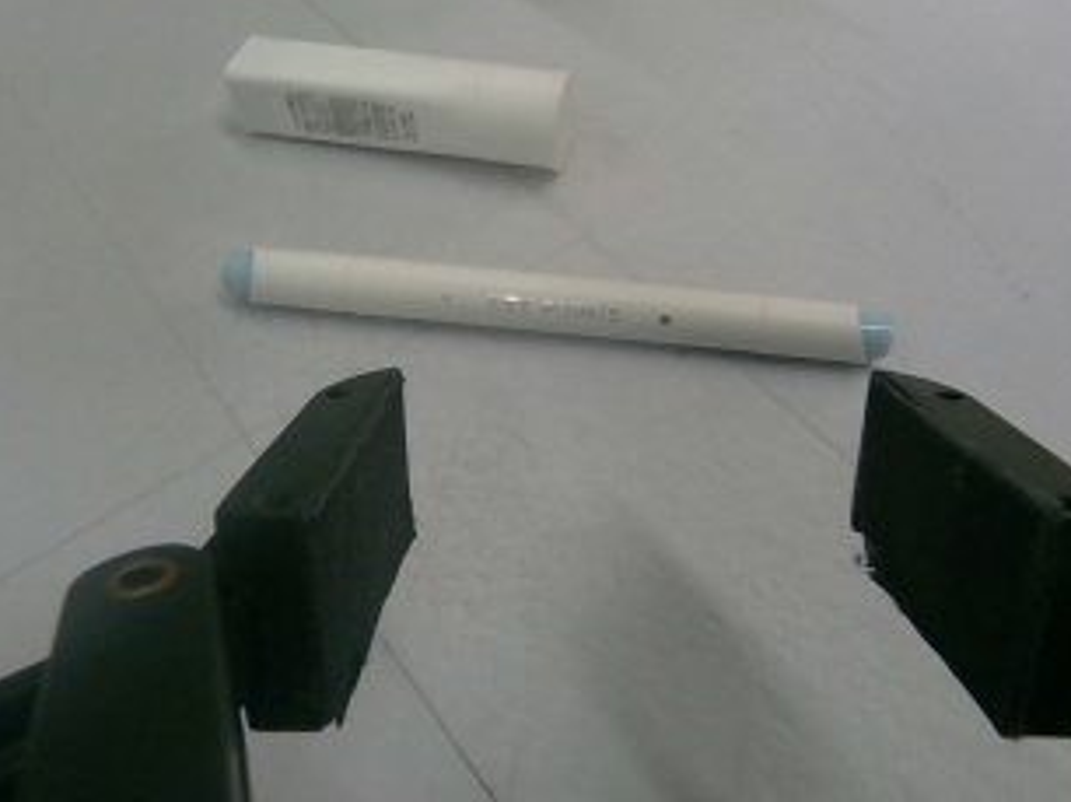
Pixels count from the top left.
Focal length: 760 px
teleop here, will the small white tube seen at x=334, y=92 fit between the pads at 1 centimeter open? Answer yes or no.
No.
